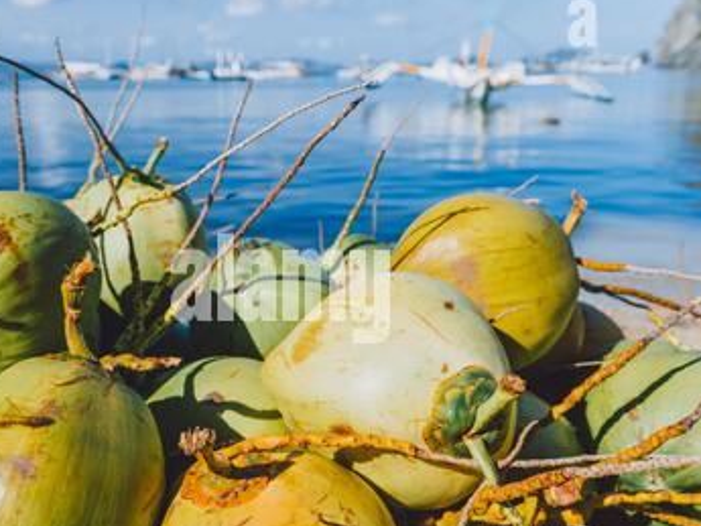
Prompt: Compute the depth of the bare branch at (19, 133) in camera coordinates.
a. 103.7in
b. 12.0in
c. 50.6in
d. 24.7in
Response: c

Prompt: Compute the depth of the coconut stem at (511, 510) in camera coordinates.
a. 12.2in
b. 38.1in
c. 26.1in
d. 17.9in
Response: b

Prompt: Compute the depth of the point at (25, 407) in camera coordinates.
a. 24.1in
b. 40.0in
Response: b

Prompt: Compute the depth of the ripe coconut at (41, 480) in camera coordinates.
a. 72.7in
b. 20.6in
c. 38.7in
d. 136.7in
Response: c

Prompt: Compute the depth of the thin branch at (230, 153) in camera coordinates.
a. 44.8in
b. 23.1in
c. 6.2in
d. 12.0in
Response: a

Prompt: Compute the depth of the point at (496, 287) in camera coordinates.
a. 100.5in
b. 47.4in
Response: b

